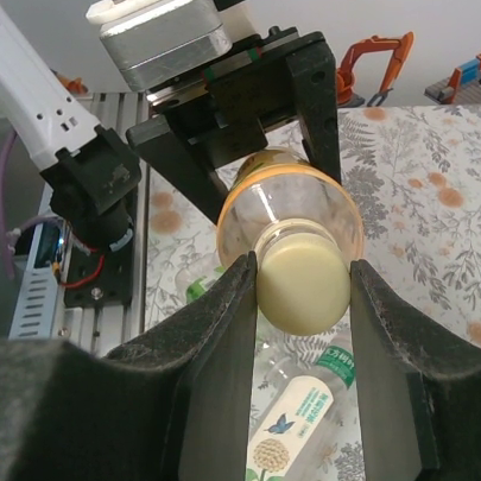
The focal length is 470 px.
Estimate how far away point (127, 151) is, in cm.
49.6
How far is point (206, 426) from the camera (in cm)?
7.3
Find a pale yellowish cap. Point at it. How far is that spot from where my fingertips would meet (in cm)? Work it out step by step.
Where the fingertips would meet: pixel (305, 268), depth ≈ 14.9 cm
Pale yellowish cap: pixel (304, 280), depth ≈ 13.9 cm
Ahead = object depth - fingertip depth = 13.9 - 14.9 = -1.0 cm
Right of the fingertips ≈ 0.0 cm
Down from the fingertips ≈ 0.2 cm
Straight-line distance = √(ahead² + right² + down²) = √((-1.0)² + 0.0² + 0.2²) = 1.0 cm
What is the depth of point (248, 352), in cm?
12.0
